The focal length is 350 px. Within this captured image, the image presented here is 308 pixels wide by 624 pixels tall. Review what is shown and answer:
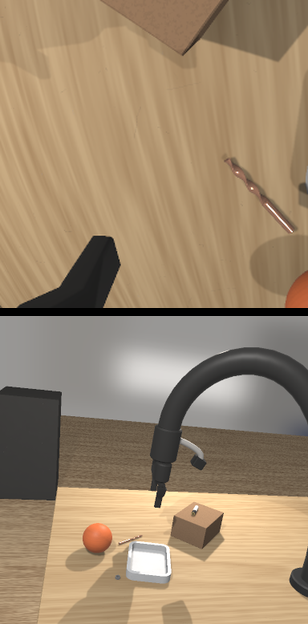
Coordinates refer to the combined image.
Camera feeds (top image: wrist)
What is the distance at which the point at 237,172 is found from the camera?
0.220m

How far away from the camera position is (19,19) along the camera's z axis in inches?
8.51

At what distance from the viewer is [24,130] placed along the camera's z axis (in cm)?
25.2

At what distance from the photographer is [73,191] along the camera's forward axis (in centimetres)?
26.5

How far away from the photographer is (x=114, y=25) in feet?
0.666
